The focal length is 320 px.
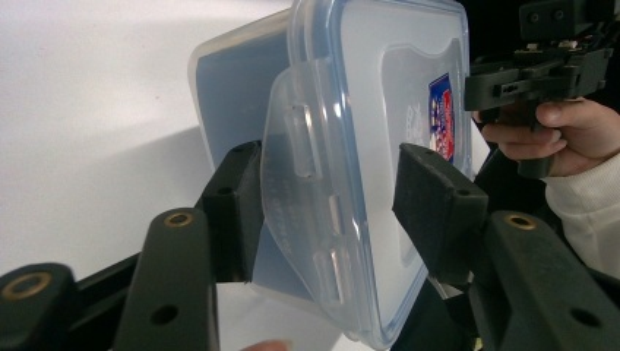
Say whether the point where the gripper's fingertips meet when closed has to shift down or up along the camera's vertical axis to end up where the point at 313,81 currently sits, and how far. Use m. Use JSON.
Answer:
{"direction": "up", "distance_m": 0.034}

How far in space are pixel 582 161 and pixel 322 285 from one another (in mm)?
286

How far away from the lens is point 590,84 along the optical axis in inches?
9.09

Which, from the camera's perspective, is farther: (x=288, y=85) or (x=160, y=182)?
(x=160, y=182)

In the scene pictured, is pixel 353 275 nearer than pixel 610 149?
Yes

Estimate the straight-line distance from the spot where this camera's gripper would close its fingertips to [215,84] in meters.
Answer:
0.07

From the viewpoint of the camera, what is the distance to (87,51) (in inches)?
5.66

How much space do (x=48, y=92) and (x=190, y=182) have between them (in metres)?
0.07

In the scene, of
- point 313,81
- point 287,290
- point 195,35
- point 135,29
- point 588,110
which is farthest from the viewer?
point 588,110

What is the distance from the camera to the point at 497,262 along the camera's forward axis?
0.219 ft

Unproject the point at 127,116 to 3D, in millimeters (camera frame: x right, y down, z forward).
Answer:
(-83, -27, 145)

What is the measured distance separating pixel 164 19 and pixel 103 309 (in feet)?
0.56

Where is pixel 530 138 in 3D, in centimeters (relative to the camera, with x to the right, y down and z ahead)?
(18.2, -3.0, 25.8)

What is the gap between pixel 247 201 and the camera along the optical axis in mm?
88

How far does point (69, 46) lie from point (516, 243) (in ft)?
0.60

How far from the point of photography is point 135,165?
139 millimetres

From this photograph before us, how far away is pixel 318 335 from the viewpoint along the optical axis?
16.9 cm

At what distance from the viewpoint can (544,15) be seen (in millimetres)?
251

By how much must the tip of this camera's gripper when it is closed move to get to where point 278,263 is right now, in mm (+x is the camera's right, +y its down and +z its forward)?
(-24, 32, 24)

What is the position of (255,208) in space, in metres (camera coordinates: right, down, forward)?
(-0.016, 0.010, 0.097)

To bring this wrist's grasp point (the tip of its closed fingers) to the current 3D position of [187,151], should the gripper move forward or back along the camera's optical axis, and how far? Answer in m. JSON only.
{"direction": "forward", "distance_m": 0.047}

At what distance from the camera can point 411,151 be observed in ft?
0.34

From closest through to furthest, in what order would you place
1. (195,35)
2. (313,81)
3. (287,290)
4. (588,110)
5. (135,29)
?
1. (313,81)
2. (287,290)
3. (135,29)
4. (195,35)
5. (588,110)

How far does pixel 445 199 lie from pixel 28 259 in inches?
5.15

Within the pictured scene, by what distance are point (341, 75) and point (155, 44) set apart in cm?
12.9

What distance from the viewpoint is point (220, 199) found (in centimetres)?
7.8

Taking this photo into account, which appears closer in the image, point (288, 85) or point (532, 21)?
point (288, 85)
